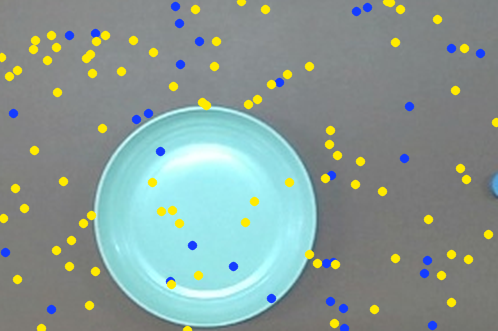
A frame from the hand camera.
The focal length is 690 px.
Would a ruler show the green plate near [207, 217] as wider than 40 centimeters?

no

